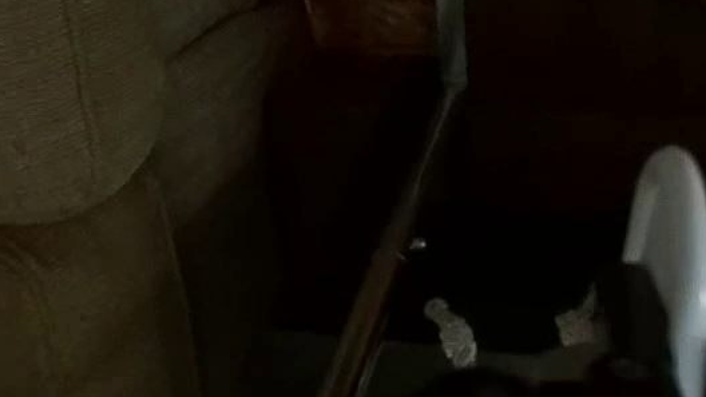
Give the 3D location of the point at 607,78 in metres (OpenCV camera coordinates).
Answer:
(0.231, -0.109, 0.872)

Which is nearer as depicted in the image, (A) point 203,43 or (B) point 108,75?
(B) point 108,75

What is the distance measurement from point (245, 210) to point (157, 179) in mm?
188

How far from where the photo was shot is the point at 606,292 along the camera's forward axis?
5.98 inches

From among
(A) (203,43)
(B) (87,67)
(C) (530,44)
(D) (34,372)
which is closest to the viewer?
(B) (87,67)

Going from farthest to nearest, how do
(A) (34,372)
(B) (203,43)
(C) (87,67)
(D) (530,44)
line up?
(D) (530,44) > (B) (203,43) > (A) (34,372) > (C) (87,67)

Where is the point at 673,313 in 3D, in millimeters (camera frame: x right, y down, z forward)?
(51, 18, 150)

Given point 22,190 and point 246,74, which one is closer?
point 22,190

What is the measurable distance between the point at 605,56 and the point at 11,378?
1.788 feet

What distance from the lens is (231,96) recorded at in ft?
2.714

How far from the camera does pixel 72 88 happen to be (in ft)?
1.826

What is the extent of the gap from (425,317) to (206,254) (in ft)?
0.920

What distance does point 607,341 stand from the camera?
0.463ft

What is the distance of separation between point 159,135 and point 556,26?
360 millimetres

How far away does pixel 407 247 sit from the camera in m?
0.633

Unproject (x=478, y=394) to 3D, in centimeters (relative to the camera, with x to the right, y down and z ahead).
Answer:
(1.5, 2.4, 11.7)

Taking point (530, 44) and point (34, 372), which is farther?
point (530, 44)

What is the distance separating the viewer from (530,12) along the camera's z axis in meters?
0.854

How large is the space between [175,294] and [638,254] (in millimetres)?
585

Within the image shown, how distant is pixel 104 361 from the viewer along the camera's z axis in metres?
0.662

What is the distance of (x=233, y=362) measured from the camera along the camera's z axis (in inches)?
34.04

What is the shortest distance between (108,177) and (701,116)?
1.759ft

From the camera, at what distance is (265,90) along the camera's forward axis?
0.897 m
